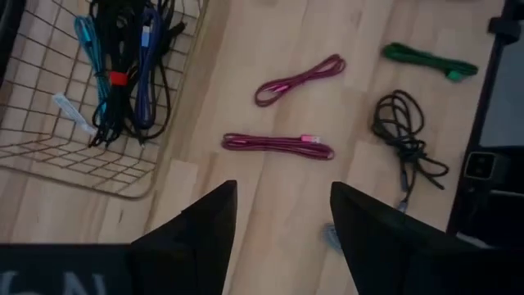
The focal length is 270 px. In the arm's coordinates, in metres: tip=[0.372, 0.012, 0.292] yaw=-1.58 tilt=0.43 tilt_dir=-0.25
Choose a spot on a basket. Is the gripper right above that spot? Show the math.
Basket: at (49, 147)
Where the gripper would land: (250, 176)
Offset right in the picture ≈ -0.290 m
Offset up in the picture ≈ 0.043 m
Picture right, in the arm's axes = (cos(yaw), sin(yaw)) = (cos(-1.58), sin(-1.58)) = (-0.009, -1.000)
Picture up, in the arm's axes = (-sin(yaw), cos(yaw)) = (1.000, -0.009)
Move = offset right · picture right + offset up · picture up = -0.290 · (-0.009, -1.000) + 0.043 · (1.000, -0.009) = (0.046, 0.290) m
Goal = tip + move = (0.372, 0.012) + (0.046, 0.290) = (0.418, 0.302) m
Distance to move = √(0.046² + 0.290²) = 0.294 m
Lined up (within 0.02 m)? 0.294 ≥ 0.02, so no
